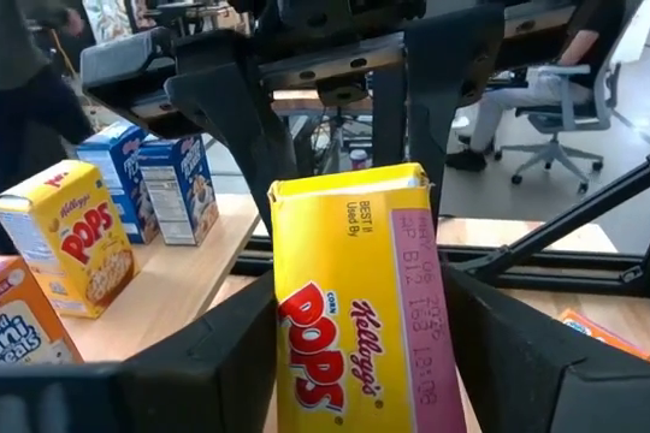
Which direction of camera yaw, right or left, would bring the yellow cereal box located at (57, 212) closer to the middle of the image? Left.
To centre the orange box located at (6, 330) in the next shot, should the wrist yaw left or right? Left.
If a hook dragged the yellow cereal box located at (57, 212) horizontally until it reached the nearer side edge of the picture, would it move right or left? Left.
